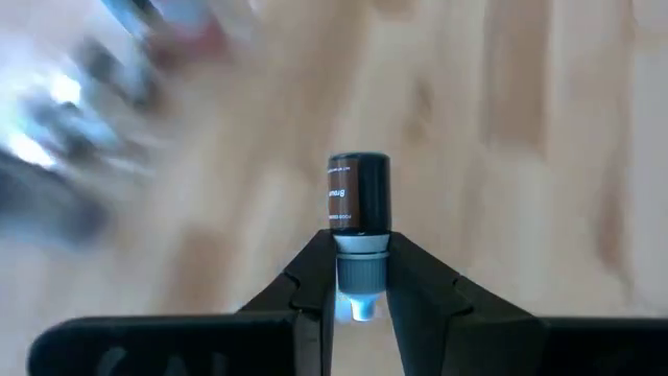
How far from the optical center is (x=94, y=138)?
9.83 inches

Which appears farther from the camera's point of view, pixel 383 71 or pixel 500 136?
pixel 383 71

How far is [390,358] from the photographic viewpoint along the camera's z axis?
0.594ft

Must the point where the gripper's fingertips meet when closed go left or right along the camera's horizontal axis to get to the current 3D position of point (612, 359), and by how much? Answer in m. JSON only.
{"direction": "right", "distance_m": 0.020}

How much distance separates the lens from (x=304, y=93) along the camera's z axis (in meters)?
0.242

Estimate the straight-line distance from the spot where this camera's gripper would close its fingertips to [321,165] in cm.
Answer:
12.0

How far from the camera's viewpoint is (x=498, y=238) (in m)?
0.194

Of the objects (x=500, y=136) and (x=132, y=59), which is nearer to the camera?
(x=500, y=136)

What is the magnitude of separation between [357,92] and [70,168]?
215 millimetres

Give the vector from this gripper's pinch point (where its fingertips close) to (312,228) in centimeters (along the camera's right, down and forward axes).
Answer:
(-2.5, 0.4, 10.0)

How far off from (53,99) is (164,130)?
10.4 centimetres

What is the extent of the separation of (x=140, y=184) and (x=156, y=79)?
0.283 feet

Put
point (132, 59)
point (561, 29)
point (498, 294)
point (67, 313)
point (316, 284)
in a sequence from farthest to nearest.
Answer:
1. point (132, 59)
2. point (561, 29)
3. point (67, 313)
4. point (498, 294)
5. point (316, 284)

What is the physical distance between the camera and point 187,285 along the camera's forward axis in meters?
0.207

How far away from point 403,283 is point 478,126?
0.551 feet

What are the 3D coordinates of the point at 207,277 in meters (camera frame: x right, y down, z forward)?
(-0.080, 0.053, 0.207)

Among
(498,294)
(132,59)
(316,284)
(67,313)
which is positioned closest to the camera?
(316,284)

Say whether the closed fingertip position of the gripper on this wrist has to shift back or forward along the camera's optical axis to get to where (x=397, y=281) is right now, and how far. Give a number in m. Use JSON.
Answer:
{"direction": "back", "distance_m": 0.023}

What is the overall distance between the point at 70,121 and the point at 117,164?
0.198ft

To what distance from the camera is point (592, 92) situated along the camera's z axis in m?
0.216

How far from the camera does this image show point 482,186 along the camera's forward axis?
20.5 centimetres

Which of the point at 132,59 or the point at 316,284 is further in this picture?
the point at 132,59

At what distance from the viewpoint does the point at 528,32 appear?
0.236 metres

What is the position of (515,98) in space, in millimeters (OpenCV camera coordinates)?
(118, -61, 221)

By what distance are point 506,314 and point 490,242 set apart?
148 millimetres

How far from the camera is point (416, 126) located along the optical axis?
0.223m

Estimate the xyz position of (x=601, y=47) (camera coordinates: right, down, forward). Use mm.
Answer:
(179, -97, 226)
